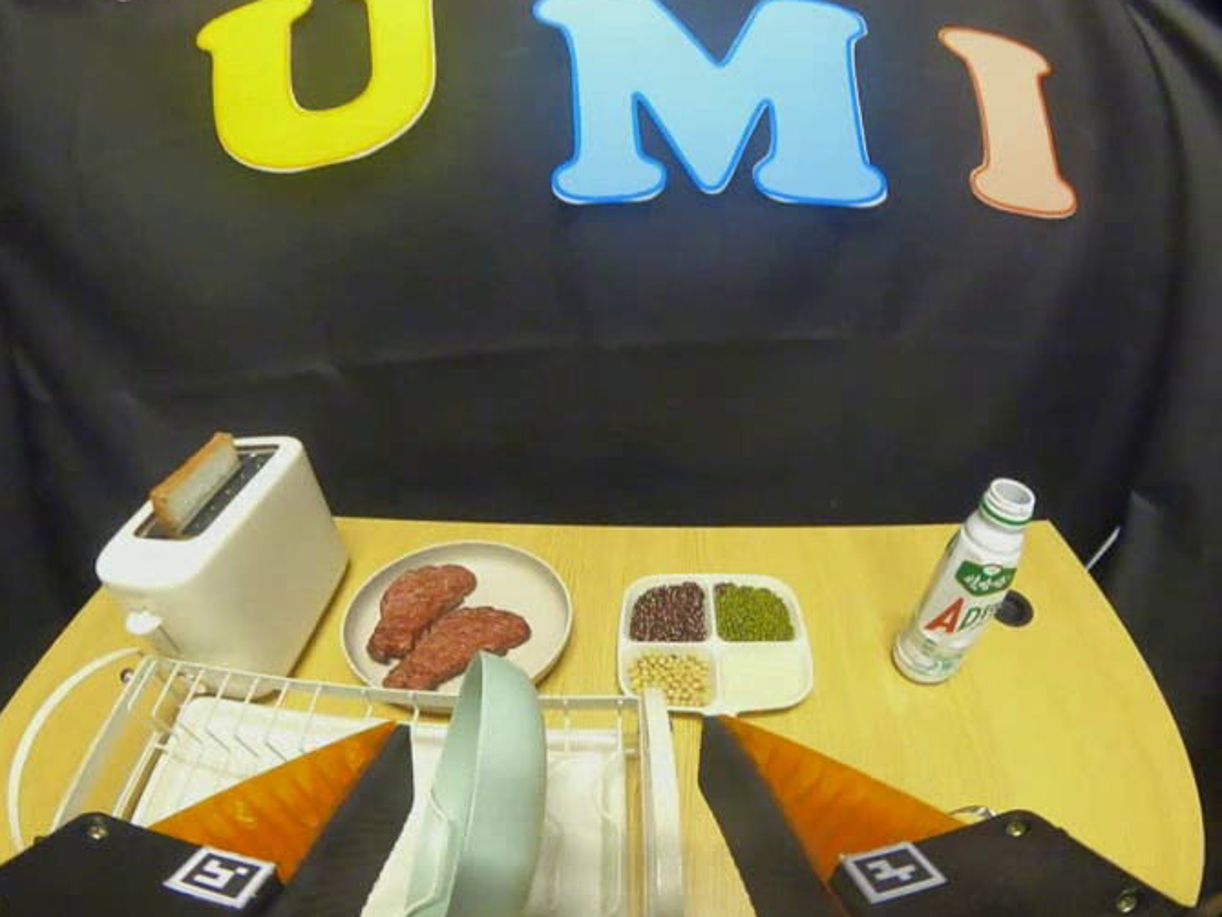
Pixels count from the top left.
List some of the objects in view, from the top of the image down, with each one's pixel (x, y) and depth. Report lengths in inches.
bread slice: [178, 497], 16.0 in
white bottle: [978, 569], 13.3 in
white divided plate: [514, 579], 21.6 in
white toaster: [247, 589], 16.0 in
brown meat piece: [419, 596], 20.6 in
brown meat piece: [446, 647], 18.0 in
white divided plate: [746, 676], 16.9 in

